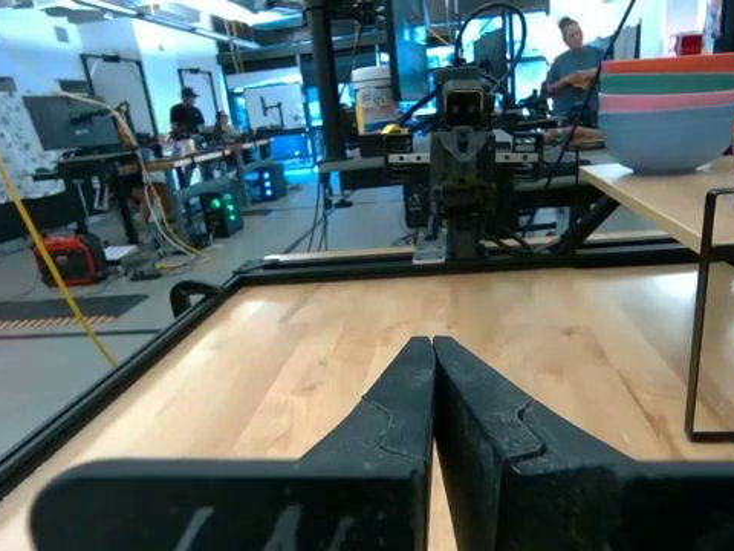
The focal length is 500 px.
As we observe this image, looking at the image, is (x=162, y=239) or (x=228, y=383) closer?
(x=228, y=383)

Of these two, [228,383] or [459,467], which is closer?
[459,467]

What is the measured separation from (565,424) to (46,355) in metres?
3.172

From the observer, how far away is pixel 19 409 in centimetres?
216.7

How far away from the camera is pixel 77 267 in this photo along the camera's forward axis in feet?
12.631

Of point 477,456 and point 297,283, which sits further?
point 297,283

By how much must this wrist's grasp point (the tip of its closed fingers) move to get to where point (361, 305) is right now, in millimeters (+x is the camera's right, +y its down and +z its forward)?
(-22, 20, 567)

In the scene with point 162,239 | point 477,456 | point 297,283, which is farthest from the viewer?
point 162,239

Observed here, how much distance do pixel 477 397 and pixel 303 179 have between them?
552.6cm

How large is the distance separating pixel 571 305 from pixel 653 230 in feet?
0.940

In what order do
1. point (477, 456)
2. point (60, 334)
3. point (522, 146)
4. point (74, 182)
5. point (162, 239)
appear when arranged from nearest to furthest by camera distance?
point (477, 456) → point (522, 146) → point (60, 334) → point (74, 182) → point (162, 239)

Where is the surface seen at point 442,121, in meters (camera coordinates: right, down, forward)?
(0.091, -0.182, 0.586)

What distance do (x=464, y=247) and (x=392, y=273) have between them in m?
0.117

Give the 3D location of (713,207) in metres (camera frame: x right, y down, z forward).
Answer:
(0.213, -0.042, 0.292)

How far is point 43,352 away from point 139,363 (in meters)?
2.666

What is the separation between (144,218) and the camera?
4375 mm

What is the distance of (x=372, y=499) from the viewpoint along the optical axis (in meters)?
0.035

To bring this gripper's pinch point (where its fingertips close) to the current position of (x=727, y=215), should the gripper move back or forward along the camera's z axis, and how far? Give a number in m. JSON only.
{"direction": "forward", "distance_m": 0.240}

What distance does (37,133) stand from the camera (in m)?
3.838

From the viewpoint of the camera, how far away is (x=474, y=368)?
0.088m

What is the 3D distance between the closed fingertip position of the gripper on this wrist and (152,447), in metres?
0.388

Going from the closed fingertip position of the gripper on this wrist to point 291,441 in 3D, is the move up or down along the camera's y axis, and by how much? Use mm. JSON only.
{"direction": "down", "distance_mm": 115}

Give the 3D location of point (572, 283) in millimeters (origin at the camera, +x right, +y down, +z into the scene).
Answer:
(278, 11, 655)

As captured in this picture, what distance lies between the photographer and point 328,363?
1.726 ft

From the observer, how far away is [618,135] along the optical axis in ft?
1.765

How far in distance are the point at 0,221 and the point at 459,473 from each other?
6.232 metres

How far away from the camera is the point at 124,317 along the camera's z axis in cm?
315.3
